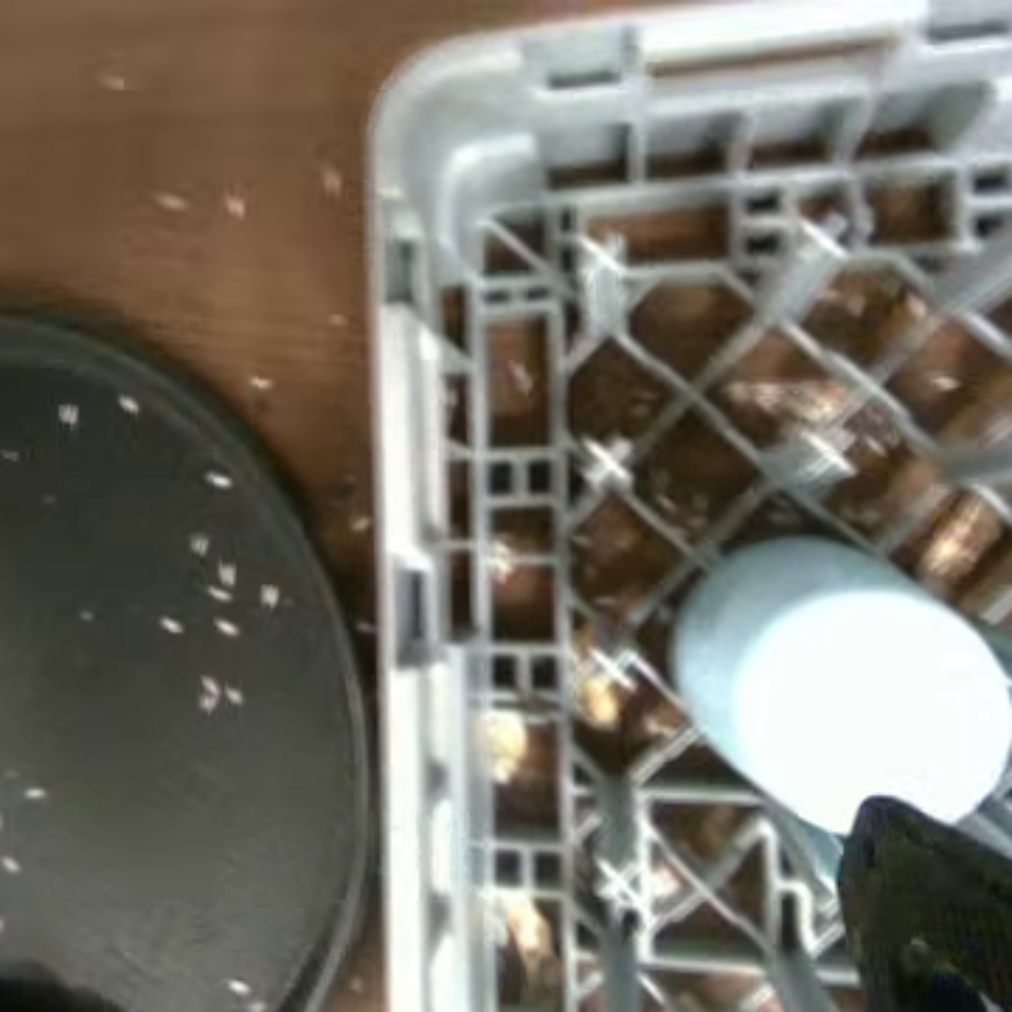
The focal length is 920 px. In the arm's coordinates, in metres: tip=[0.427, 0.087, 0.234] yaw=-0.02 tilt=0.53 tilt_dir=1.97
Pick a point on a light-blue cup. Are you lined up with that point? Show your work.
Light-blue cup: pixel (844, 684)
Going straight down, the gripper lands at: (542, 641)
Offset right in the picture ≈ 0.074 m
Offset up in the picture ≈ 0.001 m
Picture right, in the arm's axes = (cos(yaw), sin(yaw)) = (cos(-0.02), sin(-0.02)) = (1.000, -0.020)
Picture up, in the arm's axes = (-sin(yaw), cos(yaw)) = (0.020, 1.000)
Move = offset right × picture right + offset up × picture up = 0.074 × (1.000, -0.020) + 0.001 × (0.020, 1.000) = (0.074, 0.000) m
Target = tip + move = (0.427, 0.087) + (0.074, 0.000) = (0.501, 0.087) m
Length of the move = √(0.074² + 0.000²) = 0.074 m
Lined up (within 0.02 m)? 0.074 ≥ 0.02, so no
